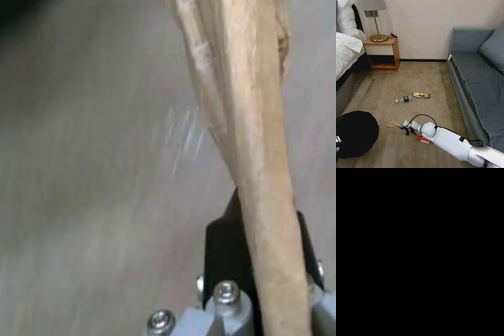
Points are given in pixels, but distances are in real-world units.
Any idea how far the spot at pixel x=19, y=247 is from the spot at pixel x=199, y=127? 15.5 cm
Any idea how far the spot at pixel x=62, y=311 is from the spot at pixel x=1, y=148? 12.6 cm
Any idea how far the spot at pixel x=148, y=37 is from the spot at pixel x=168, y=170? 12.7 cm
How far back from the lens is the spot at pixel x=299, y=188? 27.7 cm
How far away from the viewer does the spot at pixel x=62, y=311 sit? 25.4 cm
